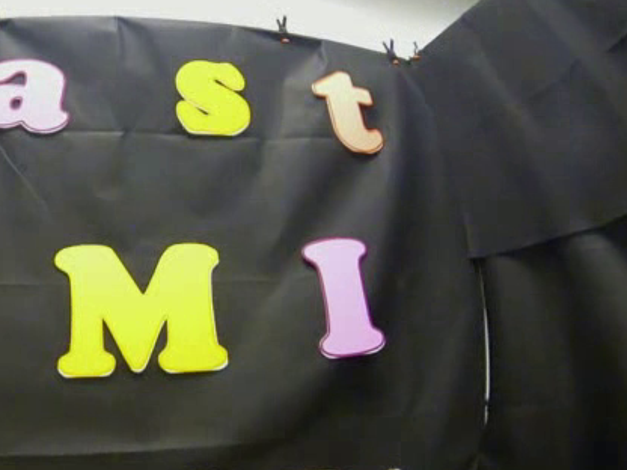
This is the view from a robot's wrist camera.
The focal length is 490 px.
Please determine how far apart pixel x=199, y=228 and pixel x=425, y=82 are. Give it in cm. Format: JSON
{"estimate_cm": 85.7}
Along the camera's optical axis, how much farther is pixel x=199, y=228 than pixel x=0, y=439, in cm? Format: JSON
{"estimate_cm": 37.4}
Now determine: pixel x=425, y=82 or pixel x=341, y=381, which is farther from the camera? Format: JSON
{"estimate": "pixel x=425, y=82"}
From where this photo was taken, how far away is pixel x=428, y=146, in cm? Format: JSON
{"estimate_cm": 128.7}
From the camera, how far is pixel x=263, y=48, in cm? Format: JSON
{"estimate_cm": 125.5}
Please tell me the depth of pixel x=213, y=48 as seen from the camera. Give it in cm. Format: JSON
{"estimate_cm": 119.0}
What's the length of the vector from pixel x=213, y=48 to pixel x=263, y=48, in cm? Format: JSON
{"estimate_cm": 14.2}
